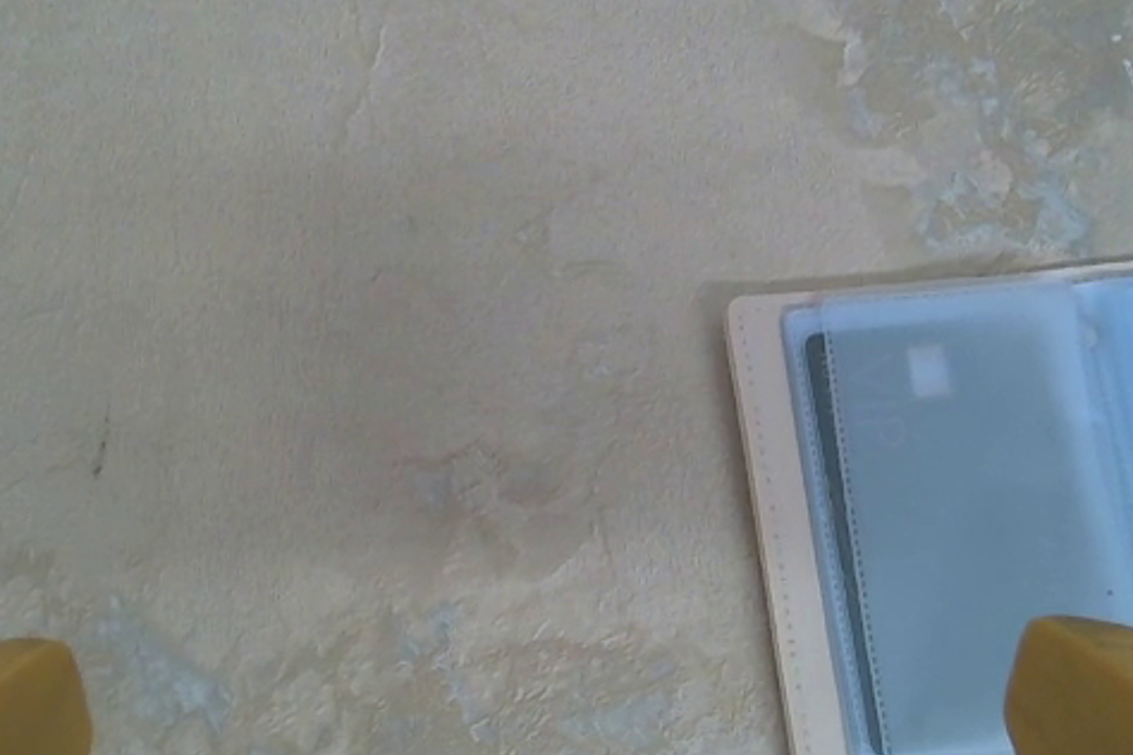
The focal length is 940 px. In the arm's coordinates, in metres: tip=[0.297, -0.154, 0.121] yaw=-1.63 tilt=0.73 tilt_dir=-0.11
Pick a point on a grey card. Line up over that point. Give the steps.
Grey card: pixel (945, 526)
Going straight down, the gripper lands at: (513, 627)
Gap right in the image ≈ 0.093 m
Gap up in the image ≈ 0.021 m
Image right, in the arm's axes = (cos(yaw), sin(yaw)) = (cos(-1.63), sin(-1.63)) = (-0.059, -0.998)
Image up, in the arm's axes = (-sin(yaw), cos(yaw)) = (0.998, -0.059)
Move = gap right × image right + gap up × image up = 0.093 × (-0.059, -0.998) + 0.021 × (0.998, -0.059) = (0.015, -0.094) m
New position = tip + move = (0.297, -0.154) + (0.015, -0.094) = (0.312, -0.248) m
Distance to move = √(0.015² + (-0.094)²) = 0.095 m
Lined up already (within 0.02 m)? 0.095 ≥ 0.02, so no
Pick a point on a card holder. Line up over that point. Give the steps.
Card holder: pixel (1017, 526)
Going straight down, the gripper lands at: (513, 627)
Gap right in the image ≈ 0.109 m
Gap up in the image ≈ 0.020 m
Image right, in the arm's axes = (cos(yaw), sin(yaw)) = (cos(-1.63), sin(-1.63)) = (-0.059, -0.998)
Image up, in the arm's axes = (-sin(yaw), cos(yaw)) = (0.998, -0.059)
Move = gap right × image right + gap up × image up = 0.109 × (-0.059, -0.998) + 0.020 × (0.998, -0.059) = (0.014, -0.110) m
New position = tip + move = (0.297, -0.154) + (0.014, -0.110) = (0.311, -0.264) m
Distance to move = √(0.014² + (-0.110)²) = 0.111 m
Lined up already (within 0.02 m)? 0.111 ≥ 0.02, so no
